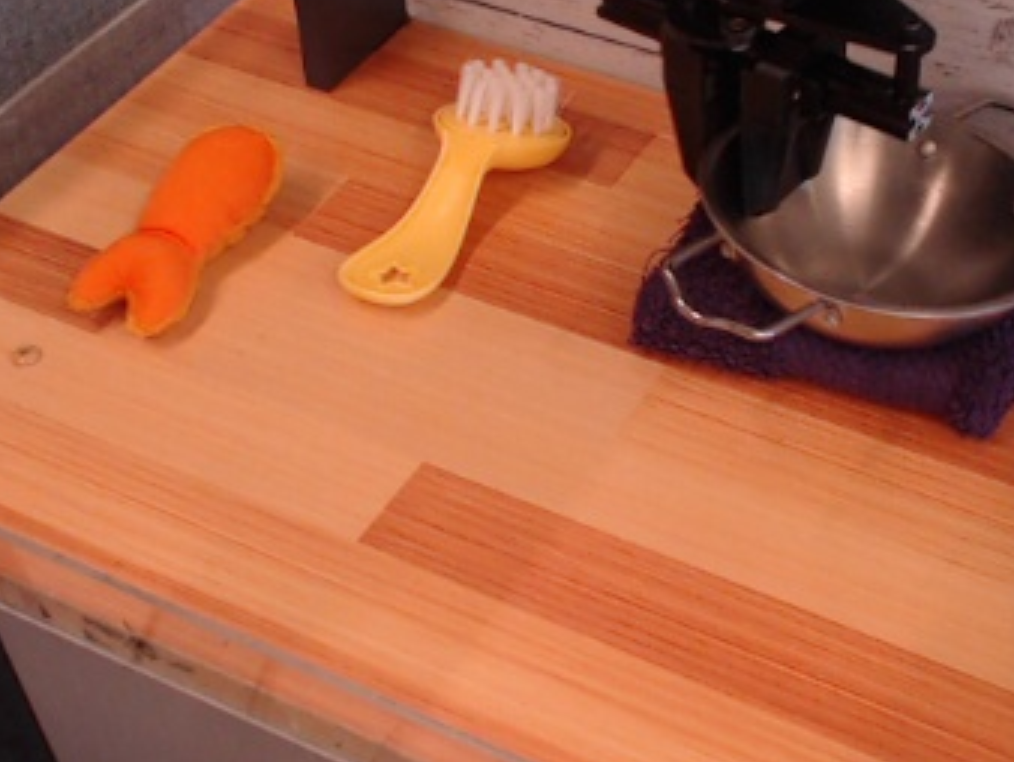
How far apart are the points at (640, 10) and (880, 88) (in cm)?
7.4
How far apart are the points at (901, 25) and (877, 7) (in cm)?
1.0
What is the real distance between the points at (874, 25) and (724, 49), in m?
0.049
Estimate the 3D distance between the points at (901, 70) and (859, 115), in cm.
1.9
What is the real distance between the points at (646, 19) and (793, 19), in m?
0.055
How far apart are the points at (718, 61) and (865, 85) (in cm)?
4.5
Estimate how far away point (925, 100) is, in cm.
45.7
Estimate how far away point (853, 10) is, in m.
0.450
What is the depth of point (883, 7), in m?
0.451
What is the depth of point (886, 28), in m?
0.444
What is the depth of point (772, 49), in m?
0.470
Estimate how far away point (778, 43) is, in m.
0.472
